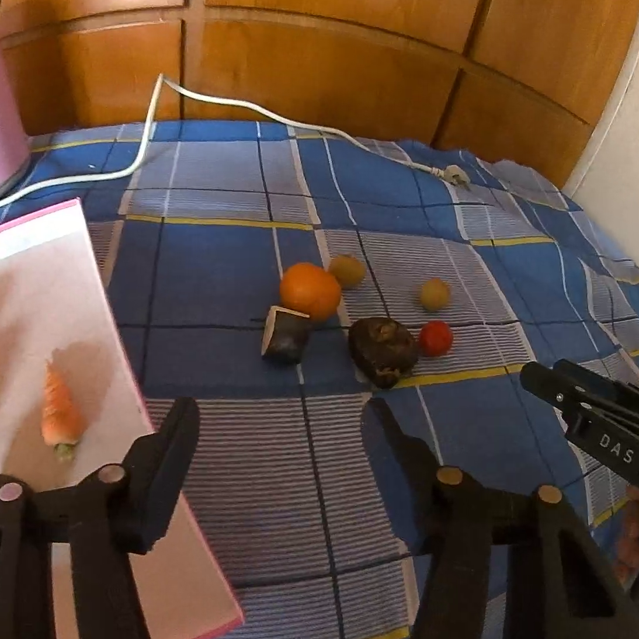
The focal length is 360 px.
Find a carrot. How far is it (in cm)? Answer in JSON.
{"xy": [60, 410], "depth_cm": 15.5}
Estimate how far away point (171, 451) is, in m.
0.085
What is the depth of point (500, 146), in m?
0.504
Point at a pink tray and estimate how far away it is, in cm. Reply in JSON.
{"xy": [19, 311], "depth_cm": 20.6}
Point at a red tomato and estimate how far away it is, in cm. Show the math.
Position in the image: (435, 337)
Endpoints: (435, 320), (435, 357)
Size in the image = 357 − 320 = 37 px
Physical size ≈ 2.5 cm
Distance from the camera = focal length × physical size ÷ size in the image = 360 × 2.5 ÷ 37 = 24.3 cm
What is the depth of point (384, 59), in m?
0.389
